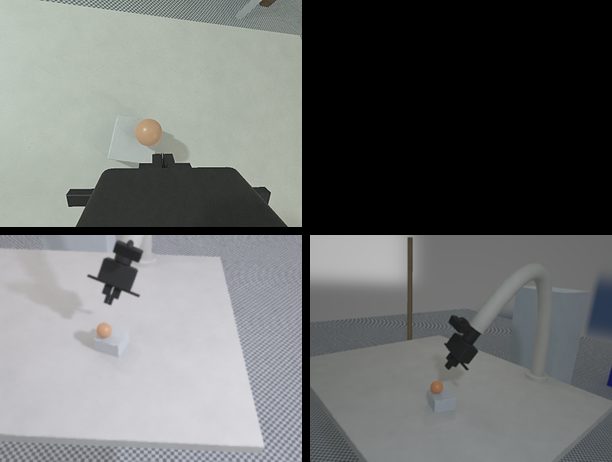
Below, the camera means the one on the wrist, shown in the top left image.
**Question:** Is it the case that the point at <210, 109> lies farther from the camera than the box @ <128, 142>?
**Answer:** yes

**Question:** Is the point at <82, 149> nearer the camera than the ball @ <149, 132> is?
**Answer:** no

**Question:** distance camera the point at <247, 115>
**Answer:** 35.7 cm

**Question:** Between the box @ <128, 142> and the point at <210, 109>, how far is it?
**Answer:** 20.9 cm

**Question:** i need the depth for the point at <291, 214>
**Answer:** 33.4 cm

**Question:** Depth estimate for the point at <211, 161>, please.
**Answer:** 29.9 cm

